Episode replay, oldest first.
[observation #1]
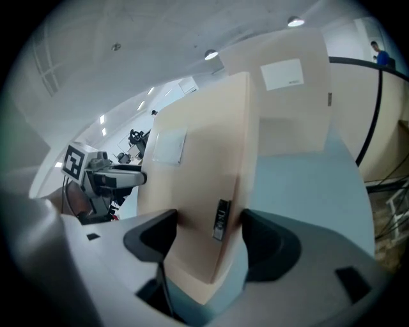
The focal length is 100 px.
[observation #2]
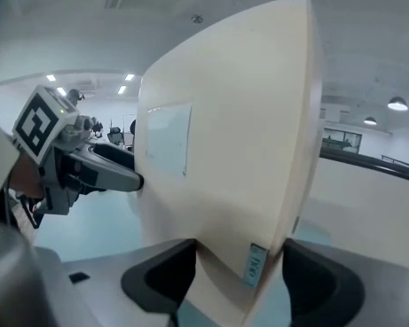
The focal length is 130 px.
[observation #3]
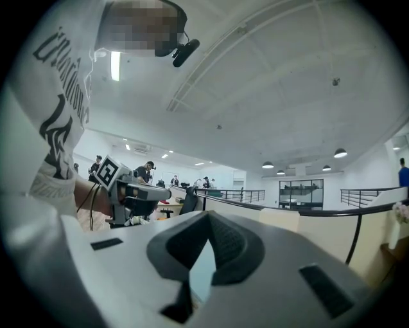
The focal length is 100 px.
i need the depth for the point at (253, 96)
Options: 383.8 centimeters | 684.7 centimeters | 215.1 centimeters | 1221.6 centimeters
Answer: 215.1 centimeters
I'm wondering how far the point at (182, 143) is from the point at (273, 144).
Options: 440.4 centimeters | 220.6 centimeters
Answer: 440.4 centimeters
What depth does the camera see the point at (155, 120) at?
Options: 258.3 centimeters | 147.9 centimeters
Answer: 258.3 centimeters
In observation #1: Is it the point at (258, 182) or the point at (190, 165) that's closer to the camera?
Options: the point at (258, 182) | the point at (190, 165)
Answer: the point at (190, 165)
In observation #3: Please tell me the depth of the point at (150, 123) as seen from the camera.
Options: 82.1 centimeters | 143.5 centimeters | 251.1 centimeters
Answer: 251.1 centimeters
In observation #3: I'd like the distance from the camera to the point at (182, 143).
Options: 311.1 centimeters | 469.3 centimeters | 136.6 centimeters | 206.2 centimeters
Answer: 311.1 centimeters
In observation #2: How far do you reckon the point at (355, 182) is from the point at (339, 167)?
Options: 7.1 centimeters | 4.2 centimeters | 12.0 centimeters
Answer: 7.1 centimeters
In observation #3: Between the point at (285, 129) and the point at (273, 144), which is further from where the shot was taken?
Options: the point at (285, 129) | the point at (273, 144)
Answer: the point at (273, 144)
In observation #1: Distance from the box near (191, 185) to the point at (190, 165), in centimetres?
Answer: 2.0 centimeters.
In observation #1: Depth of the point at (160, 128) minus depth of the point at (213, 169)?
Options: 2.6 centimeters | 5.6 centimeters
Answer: 5.6 centimeters
